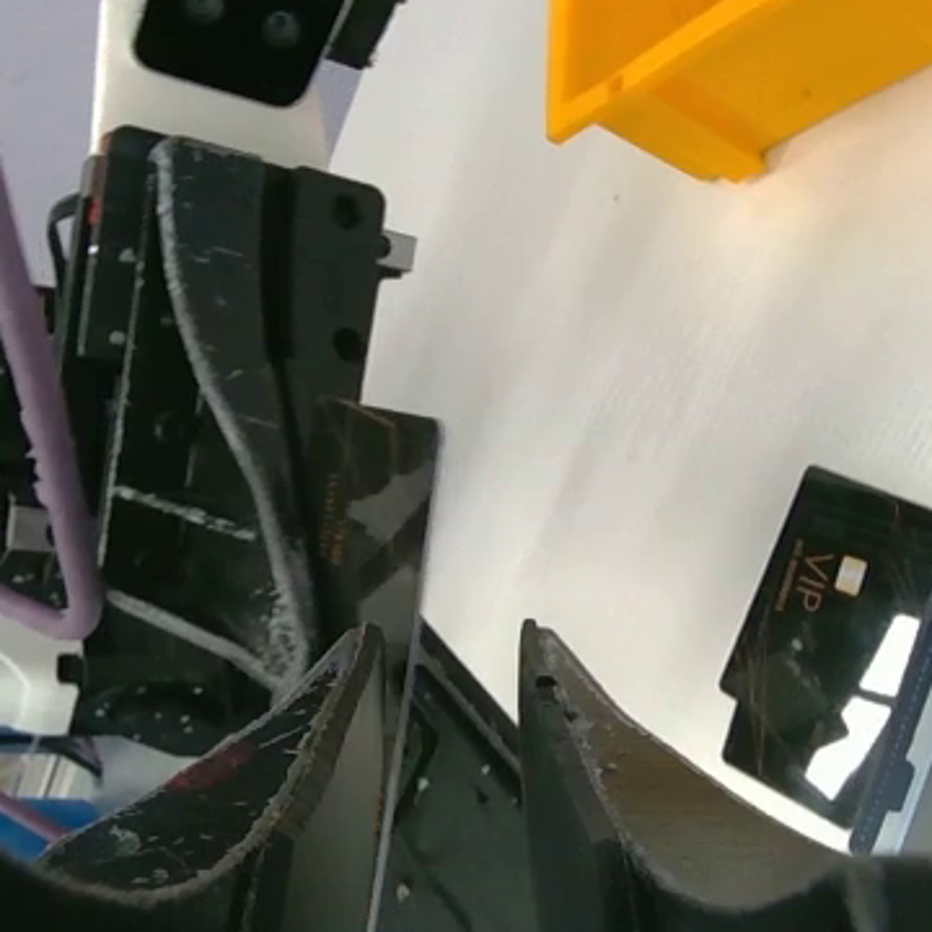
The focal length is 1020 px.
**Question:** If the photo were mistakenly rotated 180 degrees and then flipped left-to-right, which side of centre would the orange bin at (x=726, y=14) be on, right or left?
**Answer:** right

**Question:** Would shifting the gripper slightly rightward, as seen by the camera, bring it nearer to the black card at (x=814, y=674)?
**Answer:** yes

